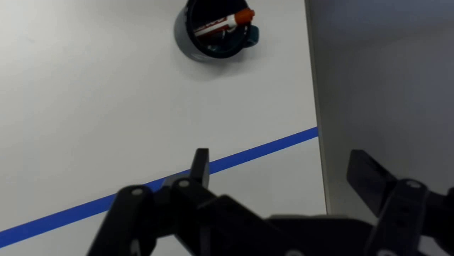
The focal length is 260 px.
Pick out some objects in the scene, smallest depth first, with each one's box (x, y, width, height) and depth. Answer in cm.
1. orange and white marker: [194, 8, 61, 29], 36.7 cm
2. dark blue mug: [174, 0, 85, 61], 38.3 cm

